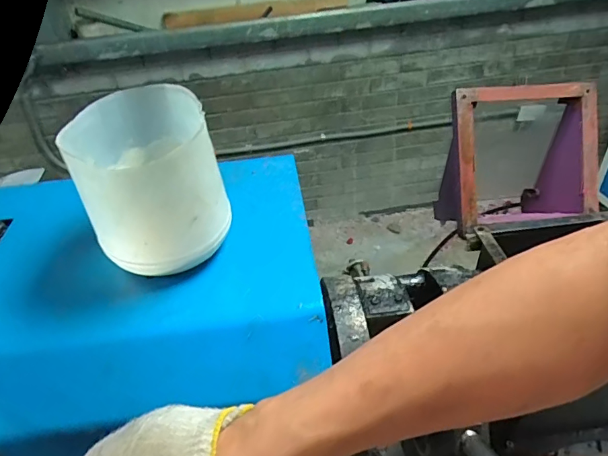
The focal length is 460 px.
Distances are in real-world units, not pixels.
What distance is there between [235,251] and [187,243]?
2.92 inches

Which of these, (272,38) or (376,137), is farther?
(376,137)

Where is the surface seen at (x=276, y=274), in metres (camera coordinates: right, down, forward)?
(-0.029, 0.050, 0.492)

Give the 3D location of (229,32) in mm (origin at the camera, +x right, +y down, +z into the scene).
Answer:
(-251, -660, 1539)

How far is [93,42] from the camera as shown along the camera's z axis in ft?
5.272

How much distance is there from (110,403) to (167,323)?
87 millimetres

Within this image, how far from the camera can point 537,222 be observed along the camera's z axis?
79.2 cm

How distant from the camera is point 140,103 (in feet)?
1.615

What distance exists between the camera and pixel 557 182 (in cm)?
98.3

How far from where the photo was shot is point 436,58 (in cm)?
183.0

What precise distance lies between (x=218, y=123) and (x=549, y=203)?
4.085 feet

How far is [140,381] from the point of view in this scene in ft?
1.410

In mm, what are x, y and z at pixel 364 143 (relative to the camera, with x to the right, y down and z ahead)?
(273, -383, 2068)

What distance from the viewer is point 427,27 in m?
1.705

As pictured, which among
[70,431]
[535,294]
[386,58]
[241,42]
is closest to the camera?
[535,294]

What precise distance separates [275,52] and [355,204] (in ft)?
2.814

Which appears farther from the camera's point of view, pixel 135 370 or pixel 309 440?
pixel 135 370

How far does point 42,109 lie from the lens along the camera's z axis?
1789mm

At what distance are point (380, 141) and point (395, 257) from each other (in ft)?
1.789

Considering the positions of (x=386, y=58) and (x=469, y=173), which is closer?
(x=469, y=173)

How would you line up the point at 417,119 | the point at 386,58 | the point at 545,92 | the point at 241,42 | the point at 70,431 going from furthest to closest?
the point at 417,119
the point at 386,58
the point at 241,42
the point at 545,92
the point at 70,431

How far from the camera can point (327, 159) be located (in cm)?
208.7

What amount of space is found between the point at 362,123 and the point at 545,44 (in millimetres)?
819
